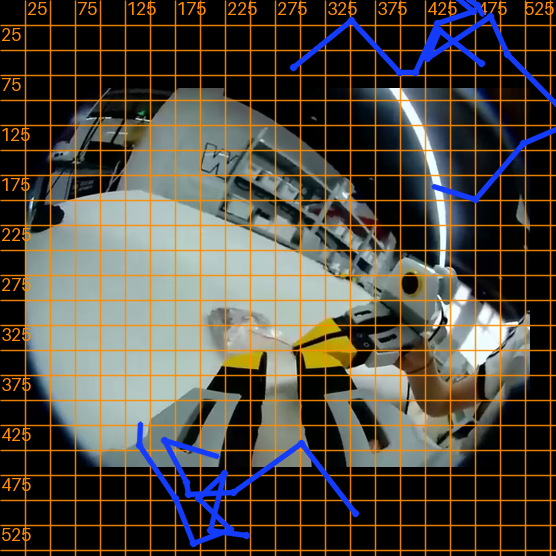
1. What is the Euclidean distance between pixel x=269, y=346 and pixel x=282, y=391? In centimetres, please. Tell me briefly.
The 3D distance between pixel x=269, y=346 and pixel x=282, y=391 comes to 6.3 cm.
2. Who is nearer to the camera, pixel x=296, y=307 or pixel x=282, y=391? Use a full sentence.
From the camera's viewpoint, the closer of pixel x=296, y=307 and pixel x=282, y=391 is pixel x=282, y=391.
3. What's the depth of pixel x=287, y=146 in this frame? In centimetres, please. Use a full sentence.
From where the picture was taken, pixel x=287, y=146 is about 238.1 cm away.
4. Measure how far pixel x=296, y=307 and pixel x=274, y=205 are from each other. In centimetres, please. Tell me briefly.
The distance separating pixel x=296, y=307 and pixel x=274, y=205 is roughly 294.5 cm.
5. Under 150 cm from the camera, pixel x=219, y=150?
No.
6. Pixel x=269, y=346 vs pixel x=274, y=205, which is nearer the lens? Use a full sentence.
Of pixel x=269, y=346 and pixel x=274, y=205, the shallower in depth is pixel x=269, y=346.
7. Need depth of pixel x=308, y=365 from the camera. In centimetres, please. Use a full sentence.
The distance from the camera to pixel x=308, y=365 comes out to 8.7 cm.
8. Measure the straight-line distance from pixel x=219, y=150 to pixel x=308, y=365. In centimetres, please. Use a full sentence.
Measured in 3D, the distance from pixel x=219, y=150 to pixel x=308, y=365 is 298.8 cm.
